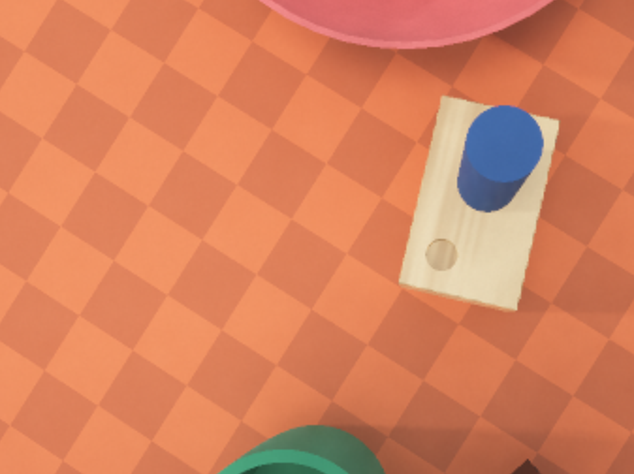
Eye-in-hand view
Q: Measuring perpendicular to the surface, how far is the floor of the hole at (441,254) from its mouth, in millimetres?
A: 7 mm
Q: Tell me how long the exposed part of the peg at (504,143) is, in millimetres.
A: 63 mm
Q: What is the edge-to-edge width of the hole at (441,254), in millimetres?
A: 13 mm
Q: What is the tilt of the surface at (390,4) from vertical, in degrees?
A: 43 degrees
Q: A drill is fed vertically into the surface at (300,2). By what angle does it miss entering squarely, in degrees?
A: 56 degrees
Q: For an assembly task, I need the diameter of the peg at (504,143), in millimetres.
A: 24 mm
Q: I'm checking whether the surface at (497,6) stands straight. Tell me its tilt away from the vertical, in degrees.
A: 36 degrees
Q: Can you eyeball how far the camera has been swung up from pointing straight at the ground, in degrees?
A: 11 degrees
